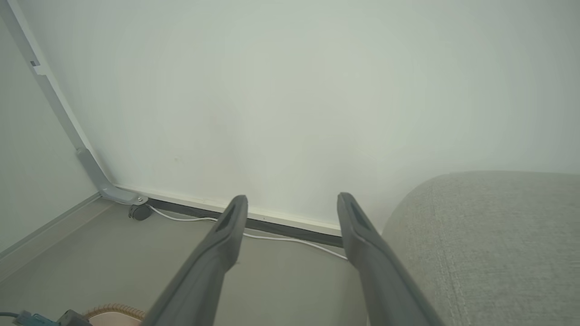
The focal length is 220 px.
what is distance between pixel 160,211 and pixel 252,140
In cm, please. 50.7
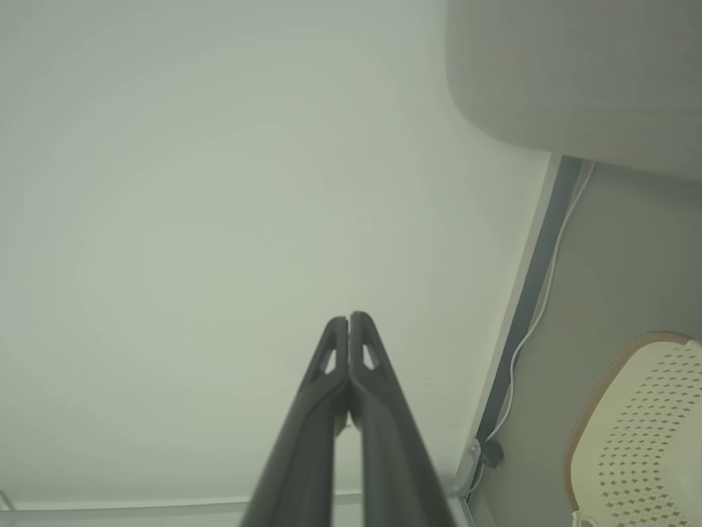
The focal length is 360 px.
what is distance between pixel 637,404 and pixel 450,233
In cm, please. 40.7
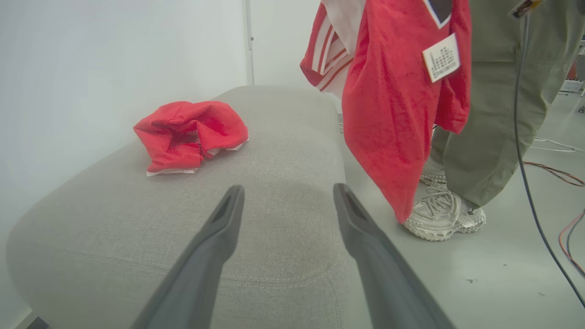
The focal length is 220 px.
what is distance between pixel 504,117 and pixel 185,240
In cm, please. 66.3
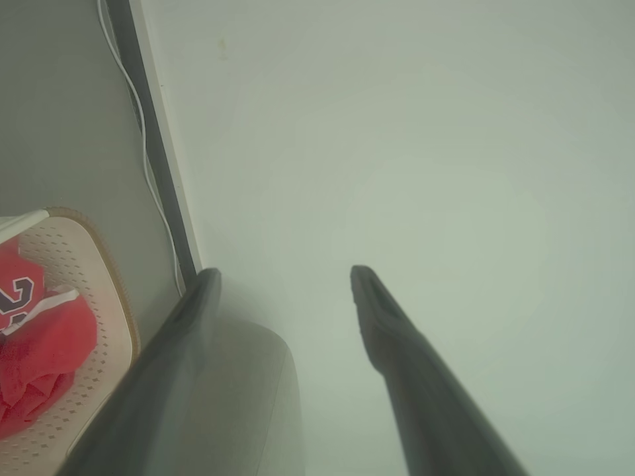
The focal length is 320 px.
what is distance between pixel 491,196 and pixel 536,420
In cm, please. 71.2
